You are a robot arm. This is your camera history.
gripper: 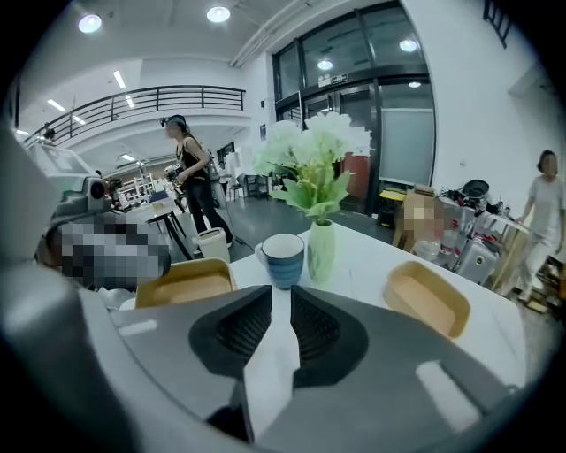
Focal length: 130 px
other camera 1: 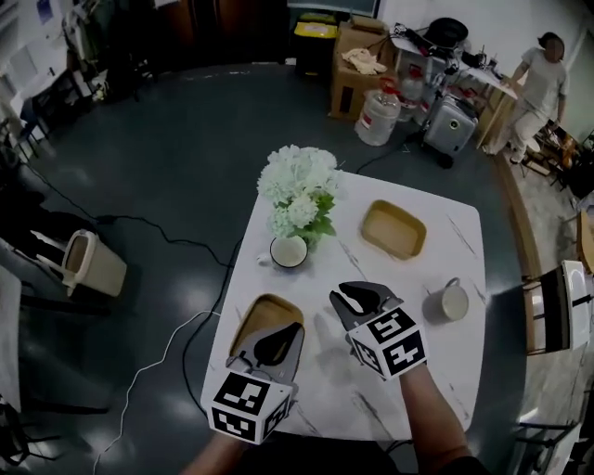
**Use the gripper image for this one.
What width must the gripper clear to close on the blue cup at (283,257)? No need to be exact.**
6 cm

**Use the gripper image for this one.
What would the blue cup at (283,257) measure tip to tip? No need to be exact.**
11 cm

